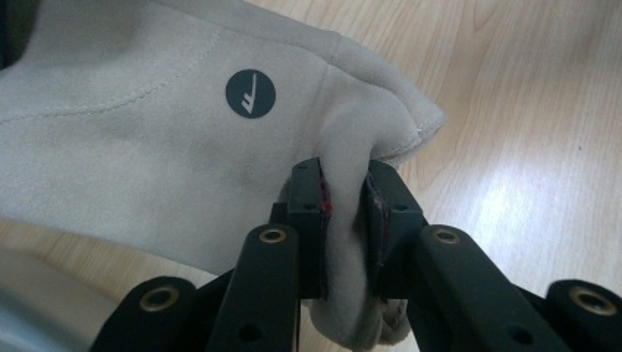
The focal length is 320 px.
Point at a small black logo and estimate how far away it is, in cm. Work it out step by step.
Pixel: (251, 93)
Edge pixels: (226, 93), (275, 93)
Size in pixels = 275 - 226 = 49 px
Real size ~ 2.2 cm
Distance from the camera = focal length * real size / size in pixels = 320 * 2.2 / 49 = 14.4 cm
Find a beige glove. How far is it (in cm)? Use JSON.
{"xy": [172, 99], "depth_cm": 14.2}
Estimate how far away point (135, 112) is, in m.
0.140
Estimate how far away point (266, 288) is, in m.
0.057
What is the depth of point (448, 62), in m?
0.222
